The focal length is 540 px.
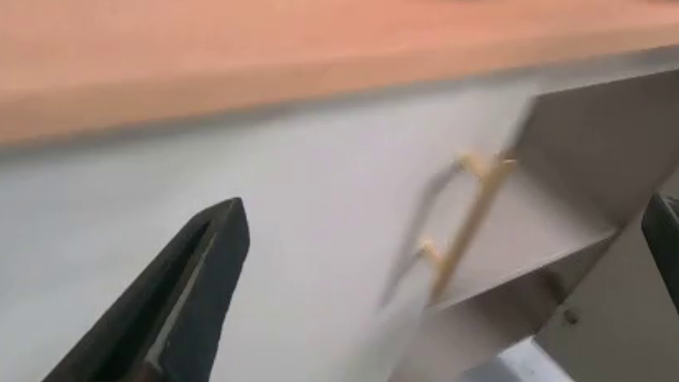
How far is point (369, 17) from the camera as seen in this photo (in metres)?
0.227

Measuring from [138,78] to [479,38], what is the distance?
0.452ft

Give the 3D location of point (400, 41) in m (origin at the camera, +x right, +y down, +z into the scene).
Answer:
(0.025, -0.058, 0.216)

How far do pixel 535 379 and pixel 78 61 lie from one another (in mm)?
1010

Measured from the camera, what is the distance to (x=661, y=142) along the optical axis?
64.0 centimetres

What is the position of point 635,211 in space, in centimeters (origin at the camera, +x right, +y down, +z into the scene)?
(40.8, 2.6, 69.5)

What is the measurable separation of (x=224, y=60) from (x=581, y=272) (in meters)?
0.762

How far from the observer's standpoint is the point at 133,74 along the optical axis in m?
0.170

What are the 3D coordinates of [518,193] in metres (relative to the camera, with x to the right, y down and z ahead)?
(0.250, 0.003, 0.727)

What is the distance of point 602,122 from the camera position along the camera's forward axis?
71.1 cm

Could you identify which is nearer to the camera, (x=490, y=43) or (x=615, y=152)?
(x=490, y=43)

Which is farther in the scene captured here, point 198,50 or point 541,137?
point 541,137

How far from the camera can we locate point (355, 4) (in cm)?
23.5

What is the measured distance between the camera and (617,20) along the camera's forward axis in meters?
0.282

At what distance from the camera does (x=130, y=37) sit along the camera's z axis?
0.185 m

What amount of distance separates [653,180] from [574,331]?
302 millimetres

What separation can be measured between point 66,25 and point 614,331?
0.812 m

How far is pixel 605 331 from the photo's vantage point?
77.8cm

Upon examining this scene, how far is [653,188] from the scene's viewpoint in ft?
2.169

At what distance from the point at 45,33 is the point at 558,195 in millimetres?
690
